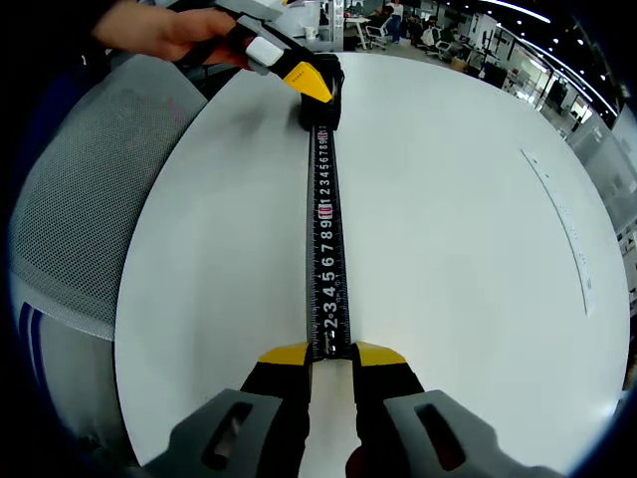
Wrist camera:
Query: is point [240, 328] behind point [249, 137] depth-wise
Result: nope
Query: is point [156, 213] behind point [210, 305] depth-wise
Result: yep
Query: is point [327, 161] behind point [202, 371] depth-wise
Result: yep
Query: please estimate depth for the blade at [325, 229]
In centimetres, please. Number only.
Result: 14.9
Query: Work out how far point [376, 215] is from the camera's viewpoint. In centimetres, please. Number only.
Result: 16.8
